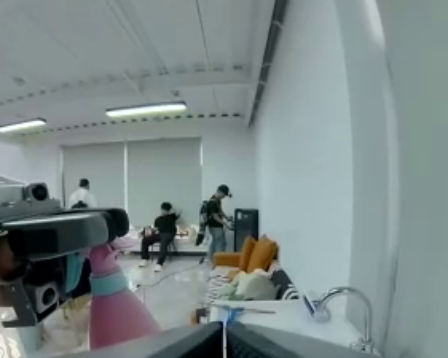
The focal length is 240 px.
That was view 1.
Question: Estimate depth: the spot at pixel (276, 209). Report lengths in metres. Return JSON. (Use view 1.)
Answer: {"result_m": 2.22}

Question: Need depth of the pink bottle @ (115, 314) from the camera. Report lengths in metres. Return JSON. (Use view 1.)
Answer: {"result_m": 0.16}

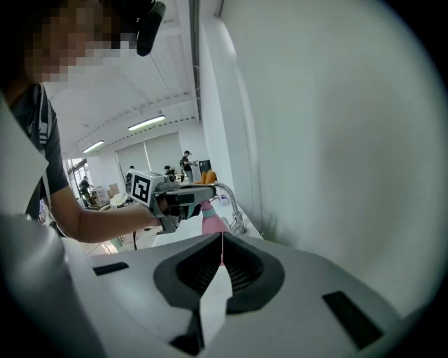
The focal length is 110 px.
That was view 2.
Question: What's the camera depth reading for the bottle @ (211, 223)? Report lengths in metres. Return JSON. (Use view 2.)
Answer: {"result_m": 0.23}

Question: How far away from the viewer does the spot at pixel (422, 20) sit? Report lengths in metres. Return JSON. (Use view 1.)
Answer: {"result_m": 0.56}

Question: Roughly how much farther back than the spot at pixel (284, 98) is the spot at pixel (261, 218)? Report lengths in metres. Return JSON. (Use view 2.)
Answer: {"result_m": 0.46}

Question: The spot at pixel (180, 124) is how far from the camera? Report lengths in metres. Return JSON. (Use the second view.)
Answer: {"result_m": 3.18}

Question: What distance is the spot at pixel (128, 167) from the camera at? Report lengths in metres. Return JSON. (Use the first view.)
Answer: {"result_m": 4.05}

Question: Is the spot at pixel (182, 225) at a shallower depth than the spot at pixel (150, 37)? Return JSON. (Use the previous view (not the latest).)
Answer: {"result": false}

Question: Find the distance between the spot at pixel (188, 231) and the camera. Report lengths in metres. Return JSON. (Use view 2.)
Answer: {"result_m": 0.56}

